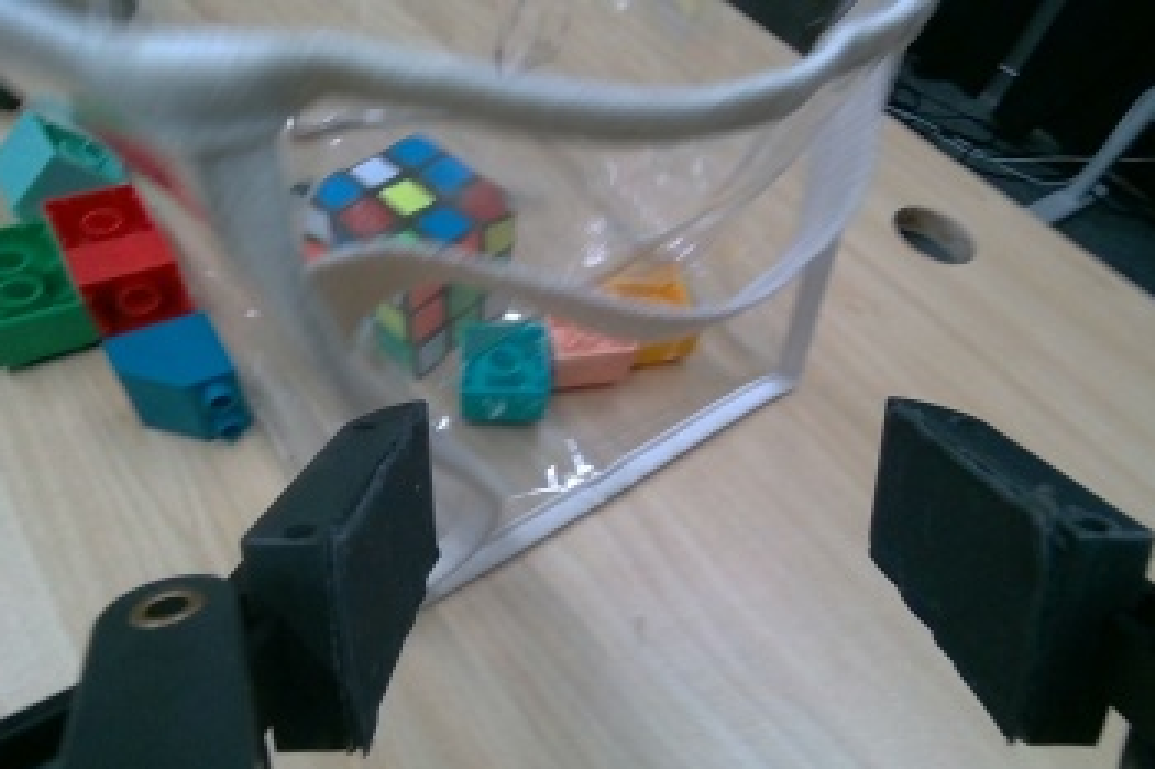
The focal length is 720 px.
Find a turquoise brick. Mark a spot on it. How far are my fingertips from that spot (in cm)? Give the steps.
Where the fingertips would meet: at (649, 438), depth ≈ 11.2 cm
Turquoise brick: at (51, 163), depth ≈ 27.1 cm
Forward = object depth - fingertip depth = 27.1 - 11.2 = 15.9 cm
Right of the fingertips ≈ -21.5 cm
Down from the fingertips ≈ -9.5 cm
Distance = √(forward² + right² + down²) = √(15.9² + (-21.5)² + (-9.5)²) = 28.4 cm
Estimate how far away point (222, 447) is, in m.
0.246
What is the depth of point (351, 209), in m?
0.245
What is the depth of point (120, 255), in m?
0.247
